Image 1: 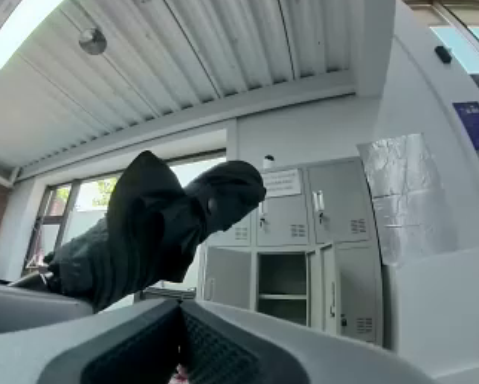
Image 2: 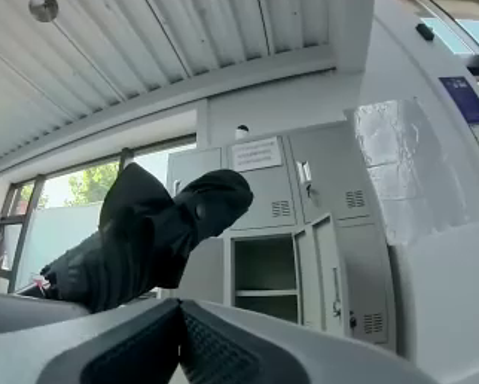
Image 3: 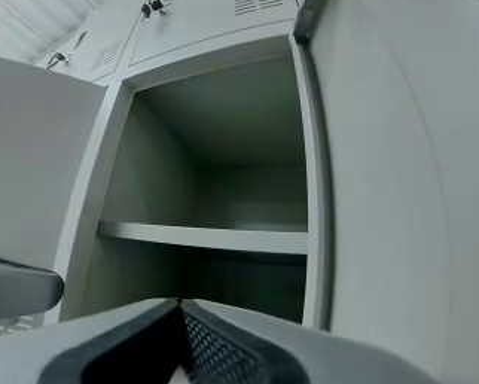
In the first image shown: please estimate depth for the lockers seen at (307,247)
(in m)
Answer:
1.09 metres
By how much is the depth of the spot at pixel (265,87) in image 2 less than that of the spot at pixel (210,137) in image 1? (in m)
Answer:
0.42 metres
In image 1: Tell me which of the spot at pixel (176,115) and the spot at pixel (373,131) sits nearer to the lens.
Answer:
the spot at pixel (373,131)
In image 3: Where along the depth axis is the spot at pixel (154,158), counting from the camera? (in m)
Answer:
0.40 metres
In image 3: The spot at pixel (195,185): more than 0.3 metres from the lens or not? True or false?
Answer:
true
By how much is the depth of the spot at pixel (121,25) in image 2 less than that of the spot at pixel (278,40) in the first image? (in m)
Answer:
0.31 metres
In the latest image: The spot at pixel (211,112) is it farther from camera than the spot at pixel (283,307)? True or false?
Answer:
false
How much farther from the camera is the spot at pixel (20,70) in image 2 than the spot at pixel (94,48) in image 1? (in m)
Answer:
0.21 metres
